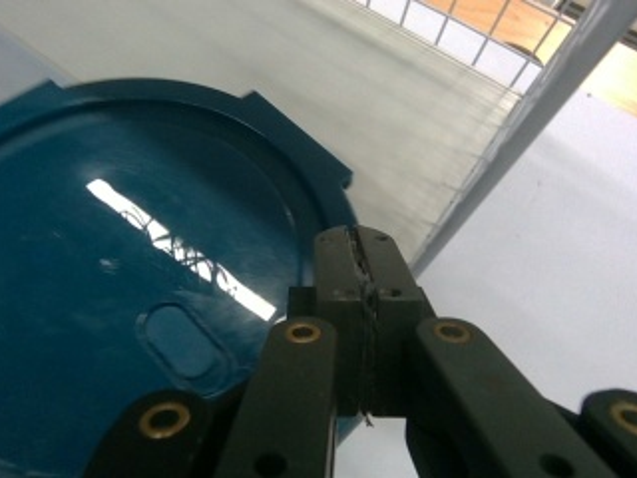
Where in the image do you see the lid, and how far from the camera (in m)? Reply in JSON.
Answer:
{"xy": [74, 299], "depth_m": 0.099}

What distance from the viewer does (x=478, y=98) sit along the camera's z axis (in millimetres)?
250

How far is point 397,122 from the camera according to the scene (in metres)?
0.234

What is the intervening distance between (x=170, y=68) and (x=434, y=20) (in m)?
0.166

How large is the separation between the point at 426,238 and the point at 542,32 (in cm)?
18.2

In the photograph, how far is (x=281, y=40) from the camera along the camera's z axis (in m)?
0.251

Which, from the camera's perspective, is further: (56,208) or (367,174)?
(367,174)

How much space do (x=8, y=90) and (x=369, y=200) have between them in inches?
8.05

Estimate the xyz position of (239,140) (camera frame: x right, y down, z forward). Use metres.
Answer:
(-0.025, -0.031, 0.136)

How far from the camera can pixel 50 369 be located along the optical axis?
0.091 meters

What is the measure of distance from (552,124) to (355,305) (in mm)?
240

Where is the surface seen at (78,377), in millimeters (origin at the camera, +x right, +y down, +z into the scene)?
(-51, 30, 91)

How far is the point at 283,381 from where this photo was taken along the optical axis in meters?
0.060

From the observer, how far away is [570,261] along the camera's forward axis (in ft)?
0.731

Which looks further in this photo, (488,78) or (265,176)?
(488,78)

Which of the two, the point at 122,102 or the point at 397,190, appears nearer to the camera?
the point at 122,102

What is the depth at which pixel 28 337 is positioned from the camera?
3.69 inches

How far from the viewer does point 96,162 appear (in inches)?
4.86
